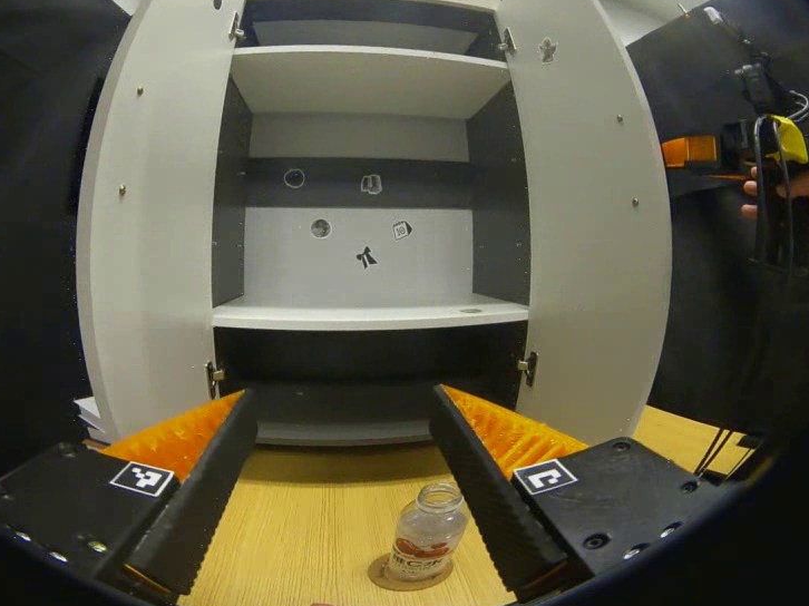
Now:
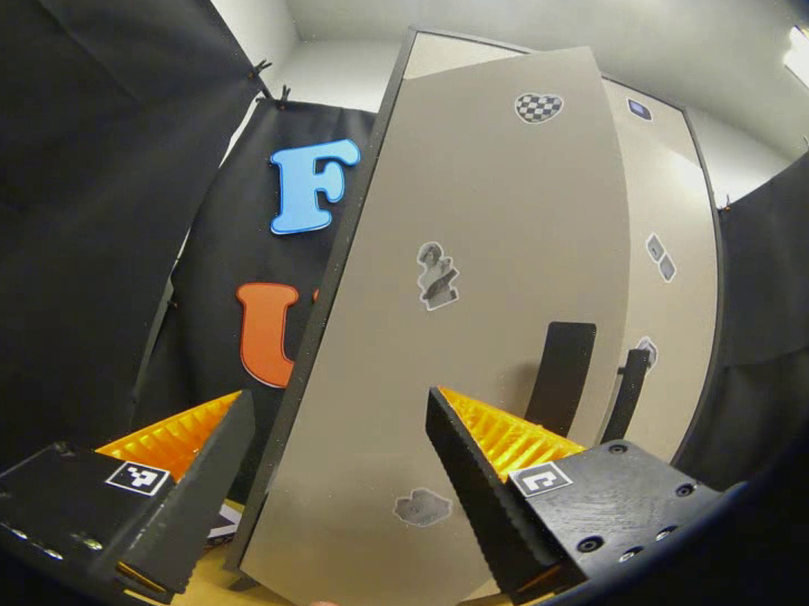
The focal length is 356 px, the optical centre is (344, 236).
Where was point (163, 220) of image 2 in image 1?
[78, 162]
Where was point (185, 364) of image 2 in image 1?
hidden
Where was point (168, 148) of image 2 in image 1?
[69, 102]
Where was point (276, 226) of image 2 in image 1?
hidden
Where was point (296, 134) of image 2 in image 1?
hidden
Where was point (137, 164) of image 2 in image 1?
[47, 121]
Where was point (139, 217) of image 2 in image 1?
[59, 164]
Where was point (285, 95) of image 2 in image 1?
hidden
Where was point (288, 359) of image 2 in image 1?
hidden
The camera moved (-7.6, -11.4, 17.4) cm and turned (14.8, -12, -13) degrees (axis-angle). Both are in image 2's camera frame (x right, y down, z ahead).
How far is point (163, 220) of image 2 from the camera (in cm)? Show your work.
Match in image 1: (78, 162)
Lens distortion: too large to triangulate
Estimated depth: about 83.5 cm
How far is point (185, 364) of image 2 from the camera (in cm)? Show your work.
Match in image 1: hidden, so can't triangulate
Estimated depth: about 81.7 cm
